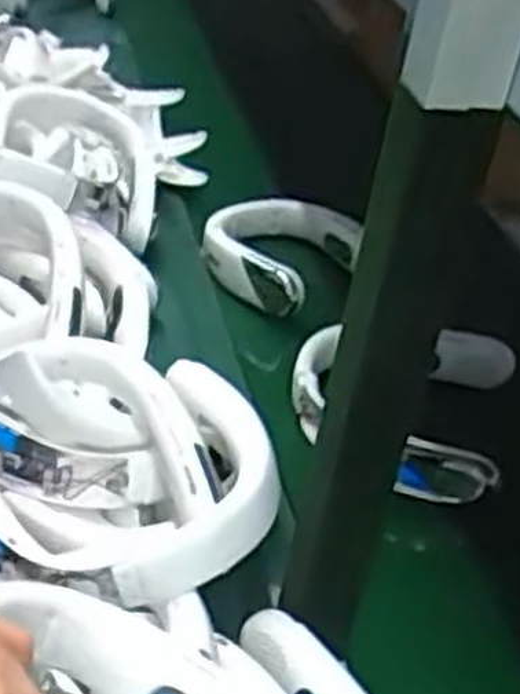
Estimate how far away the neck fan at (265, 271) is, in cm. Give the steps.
Edges: (201, 249), (359, 249)
True size ≈ 17.8 cm
Apparent size = 359 - 201 = 158 px
Focal length ≈ 1070 px
Depth = focal length · true size / apparent size = 1070 · 17.8 / 158 = 120.5 cm
